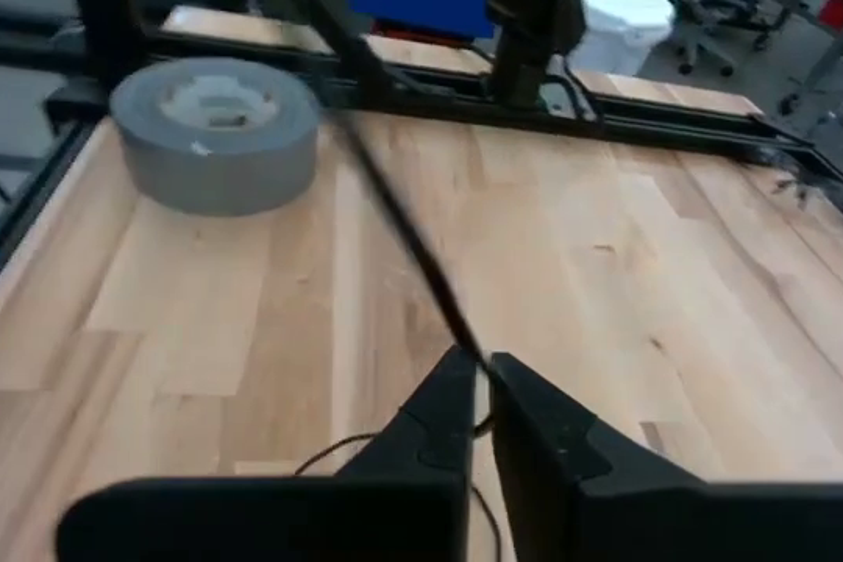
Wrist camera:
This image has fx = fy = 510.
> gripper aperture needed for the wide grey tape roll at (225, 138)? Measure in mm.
119 millimetres
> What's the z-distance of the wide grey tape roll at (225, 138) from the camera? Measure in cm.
32 centimetres
